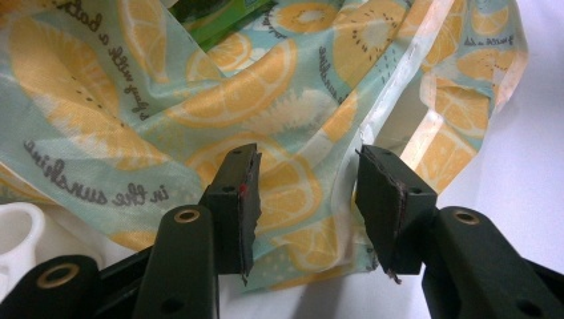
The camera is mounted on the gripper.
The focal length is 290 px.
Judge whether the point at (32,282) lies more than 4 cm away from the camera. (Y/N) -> Y
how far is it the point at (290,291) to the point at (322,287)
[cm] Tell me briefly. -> It comes to 1.2 cm.
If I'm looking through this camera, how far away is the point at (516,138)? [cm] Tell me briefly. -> Close to 15.7 cm.
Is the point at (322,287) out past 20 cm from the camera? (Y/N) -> N
